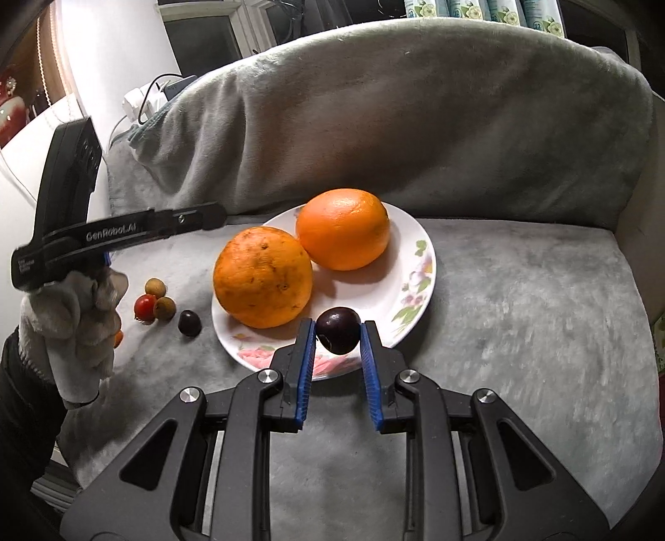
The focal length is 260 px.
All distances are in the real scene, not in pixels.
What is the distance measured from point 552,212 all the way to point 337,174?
228 mm

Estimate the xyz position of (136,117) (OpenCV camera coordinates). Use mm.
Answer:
(-324, -237, 272)

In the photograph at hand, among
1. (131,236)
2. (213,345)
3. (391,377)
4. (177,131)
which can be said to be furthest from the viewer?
(177,131)

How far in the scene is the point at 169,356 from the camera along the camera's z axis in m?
0.200

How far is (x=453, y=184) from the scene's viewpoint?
0.216 m

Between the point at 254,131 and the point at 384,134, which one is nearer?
the point at 384,134

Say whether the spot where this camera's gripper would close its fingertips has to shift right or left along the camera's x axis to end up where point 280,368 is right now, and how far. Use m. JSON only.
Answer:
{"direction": "left", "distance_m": 0.021}

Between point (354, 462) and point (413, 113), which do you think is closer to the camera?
point (354, 462)

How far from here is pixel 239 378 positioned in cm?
17.1

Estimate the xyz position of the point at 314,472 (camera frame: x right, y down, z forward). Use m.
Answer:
(-0.012, 0.123, 0.113)

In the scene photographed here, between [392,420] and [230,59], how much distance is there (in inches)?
45.08

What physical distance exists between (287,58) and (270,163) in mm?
112

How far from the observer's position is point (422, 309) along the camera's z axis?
0.472ft

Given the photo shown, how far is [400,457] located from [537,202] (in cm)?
24.5

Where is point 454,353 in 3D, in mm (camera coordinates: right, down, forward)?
(78, 60, 148)

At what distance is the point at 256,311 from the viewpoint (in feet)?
0.527

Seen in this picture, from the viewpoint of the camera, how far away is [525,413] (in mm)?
102

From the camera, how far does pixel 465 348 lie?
5.82 inches

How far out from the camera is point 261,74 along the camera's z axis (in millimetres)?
181

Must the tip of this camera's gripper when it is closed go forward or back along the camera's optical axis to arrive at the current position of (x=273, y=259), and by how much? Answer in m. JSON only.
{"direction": "forward", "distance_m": 0.032}

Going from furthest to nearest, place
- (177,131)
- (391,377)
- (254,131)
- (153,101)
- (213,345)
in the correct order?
(153,101) > (177,131) > (254,131) > (213,345) > (391,377)

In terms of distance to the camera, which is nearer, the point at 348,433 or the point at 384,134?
the point at 348,433

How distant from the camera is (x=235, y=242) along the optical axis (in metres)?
0.164

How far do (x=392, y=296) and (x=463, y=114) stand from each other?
15.9 cm

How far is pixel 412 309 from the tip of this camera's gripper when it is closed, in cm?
5.2

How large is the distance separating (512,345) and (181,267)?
36.6cm

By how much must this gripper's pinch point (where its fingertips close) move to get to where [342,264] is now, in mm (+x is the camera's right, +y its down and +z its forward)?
(5, -35, 64)
